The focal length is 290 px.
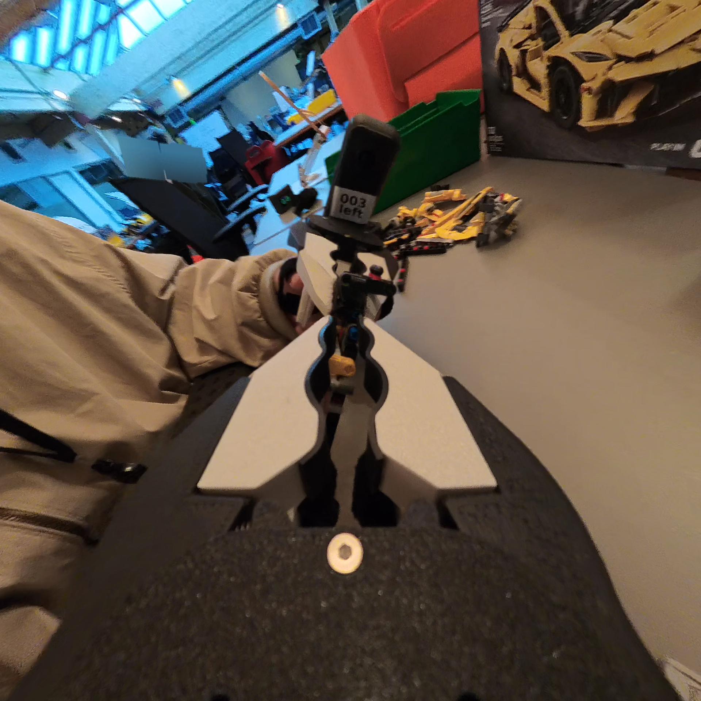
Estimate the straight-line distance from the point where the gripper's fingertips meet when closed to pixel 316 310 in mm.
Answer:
120

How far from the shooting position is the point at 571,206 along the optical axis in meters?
0.339

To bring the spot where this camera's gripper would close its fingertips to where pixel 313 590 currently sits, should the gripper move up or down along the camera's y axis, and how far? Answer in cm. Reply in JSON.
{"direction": "down", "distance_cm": 5.2}

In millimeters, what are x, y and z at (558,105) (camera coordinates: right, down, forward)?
(269, -318, 381)

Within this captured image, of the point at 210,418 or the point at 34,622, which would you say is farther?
the point at 34,622

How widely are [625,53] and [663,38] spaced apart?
33mm

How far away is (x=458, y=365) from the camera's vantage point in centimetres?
25.9

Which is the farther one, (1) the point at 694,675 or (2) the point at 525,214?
(2) the point at 525,214

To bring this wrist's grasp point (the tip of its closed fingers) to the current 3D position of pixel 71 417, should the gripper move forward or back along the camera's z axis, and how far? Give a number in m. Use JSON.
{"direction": "forward", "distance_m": 0.127}

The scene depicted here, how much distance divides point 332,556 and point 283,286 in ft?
0.727

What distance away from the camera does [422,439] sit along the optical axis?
74 mm

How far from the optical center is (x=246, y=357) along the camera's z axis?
368 millimetres

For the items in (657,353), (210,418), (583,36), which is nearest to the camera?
(210,418)

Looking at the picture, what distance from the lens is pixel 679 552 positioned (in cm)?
13.5

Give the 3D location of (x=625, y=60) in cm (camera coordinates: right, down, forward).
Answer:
(27.8, -29.3, 29.7)

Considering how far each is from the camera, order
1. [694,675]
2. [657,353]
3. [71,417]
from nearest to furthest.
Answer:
[694,675] < [657,353] < [71,417]

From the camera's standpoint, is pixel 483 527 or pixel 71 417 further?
pixel 71 417

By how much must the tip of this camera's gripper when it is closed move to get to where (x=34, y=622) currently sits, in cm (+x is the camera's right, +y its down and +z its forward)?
(-24.0, 22.3, 7.2)

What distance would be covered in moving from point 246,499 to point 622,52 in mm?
502

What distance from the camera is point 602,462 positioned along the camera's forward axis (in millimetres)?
169

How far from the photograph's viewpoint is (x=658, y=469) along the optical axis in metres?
0.157

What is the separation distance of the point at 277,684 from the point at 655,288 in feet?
1.060

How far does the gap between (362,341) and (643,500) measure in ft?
0.554

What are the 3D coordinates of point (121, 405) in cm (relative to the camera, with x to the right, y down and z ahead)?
(-24.3, 5.8, 31.1)

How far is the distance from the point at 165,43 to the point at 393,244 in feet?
22.802

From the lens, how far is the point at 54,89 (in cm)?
455.2

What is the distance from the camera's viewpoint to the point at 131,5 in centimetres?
434.4
